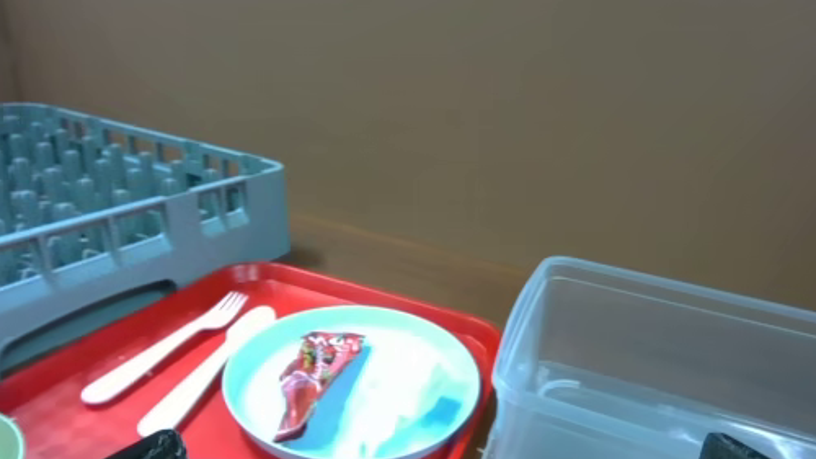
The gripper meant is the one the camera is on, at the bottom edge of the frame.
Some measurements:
In the pointing direction, the distance still to close between the jaws and the plate at column 399, row 402 is 23.9 cm.
The side-to-side move that centers the gripper on the plate at column 399, row 402 is 3.3 cm to the left.
